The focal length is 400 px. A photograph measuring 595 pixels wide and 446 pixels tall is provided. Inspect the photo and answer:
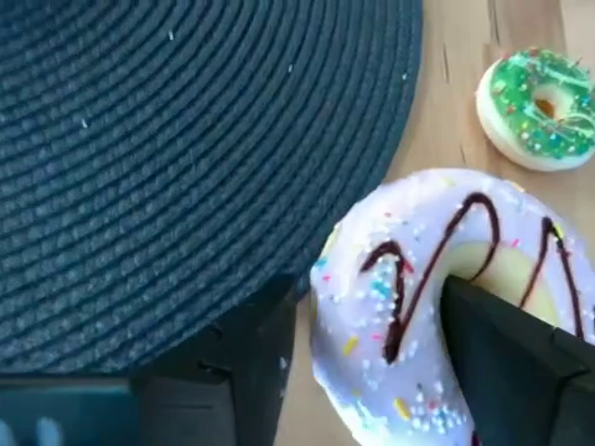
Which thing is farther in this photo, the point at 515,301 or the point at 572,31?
the point at 572,31

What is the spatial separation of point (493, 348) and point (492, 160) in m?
0.09

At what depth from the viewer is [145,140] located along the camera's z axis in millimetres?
123

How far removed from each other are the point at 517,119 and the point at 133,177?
4.95 inches

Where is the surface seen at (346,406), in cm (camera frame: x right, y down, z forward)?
(1.0, 3.9, 8.4)

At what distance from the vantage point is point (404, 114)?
0.14 metres

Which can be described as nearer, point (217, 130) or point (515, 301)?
point (515, 301)

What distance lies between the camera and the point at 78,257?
110 mm

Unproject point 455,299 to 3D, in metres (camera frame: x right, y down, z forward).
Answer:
(0.037, 0.018, 0.091)

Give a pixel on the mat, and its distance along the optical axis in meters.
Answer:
[164, 174], 0.120 meters

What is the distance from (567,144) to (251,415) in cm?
13.3

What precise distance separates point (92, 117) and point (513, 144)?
0.14 m

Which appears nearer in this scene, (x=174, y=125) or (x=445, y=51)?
(x=174, y=125)

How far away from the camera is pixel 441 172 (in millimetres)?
108

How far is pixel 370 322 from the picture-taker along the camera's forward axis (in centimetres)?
8.4

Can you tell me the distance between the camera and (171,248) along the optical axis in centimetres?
11.4

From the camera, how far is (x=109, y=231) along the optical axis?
0.11 m

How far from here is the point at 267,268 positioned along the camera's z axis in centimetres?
11.6
